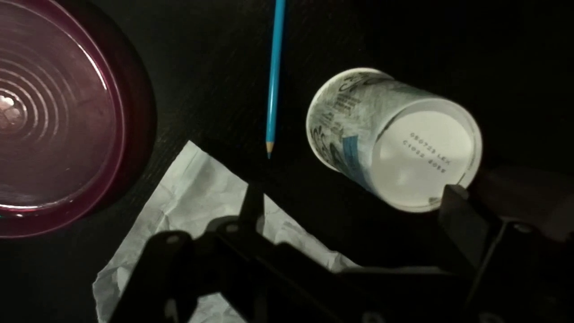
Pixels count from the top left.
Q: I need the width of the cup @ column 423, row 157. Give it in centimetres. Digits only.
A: 6.0
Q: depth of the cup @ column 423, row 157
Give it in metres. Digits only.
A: 0.167
